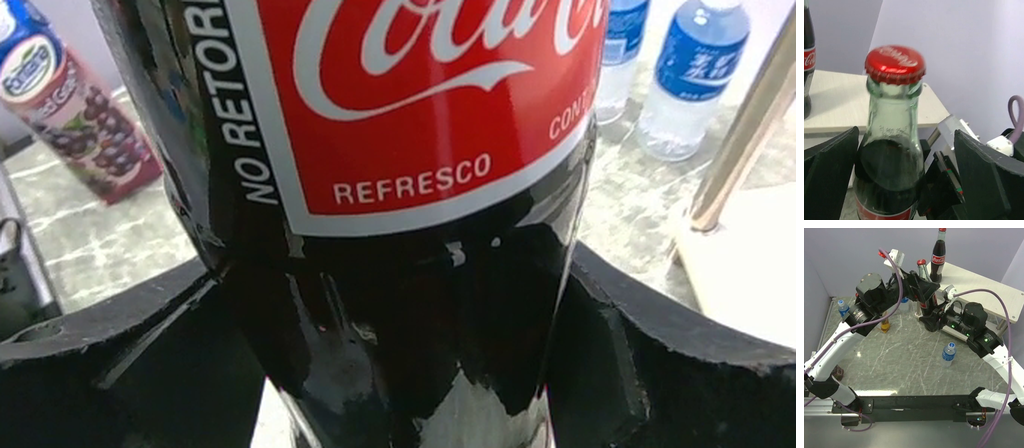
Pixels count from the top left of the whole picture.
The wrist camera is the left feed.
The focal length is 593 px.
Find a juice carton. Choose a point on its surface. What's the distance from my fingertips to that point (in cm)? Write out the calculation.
Where the fingertips would meet: at (406, 228), depth ≈ 14.9 cm
Juice carton: at (48, 90), depth ≈ 51.4 cm
Forward = object depth - fingertip depth = 51.4 - 14.9 = 36.5 cm
Right of the fingertips ≈ -32.7 cm
Down from the fingertips ≈ -7.5 cm
Distance = √(forward² + right² + down²) = √(36.5² + (-32.7)² + (-7.5)²) = 49.6 cm
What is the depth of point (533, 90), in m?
0.066
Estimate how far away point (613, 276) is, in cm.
10.1
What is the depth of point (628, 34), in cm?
52.3
